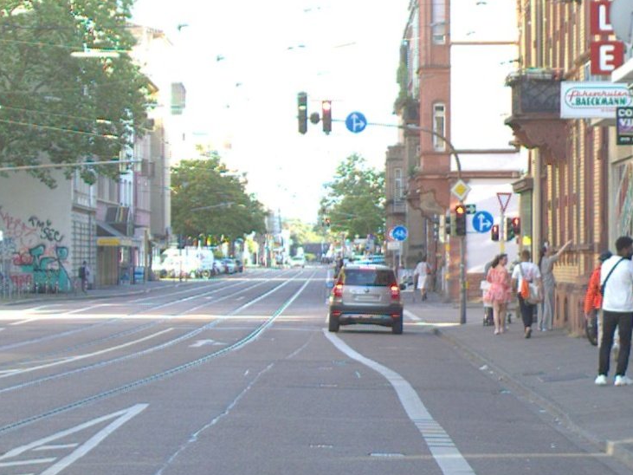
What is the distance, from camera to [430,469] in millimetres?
22759

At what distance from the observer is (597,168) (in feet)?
209

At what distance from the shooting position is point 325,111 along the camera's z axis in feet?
257

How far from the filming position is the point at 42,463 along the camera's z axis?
22914 mm
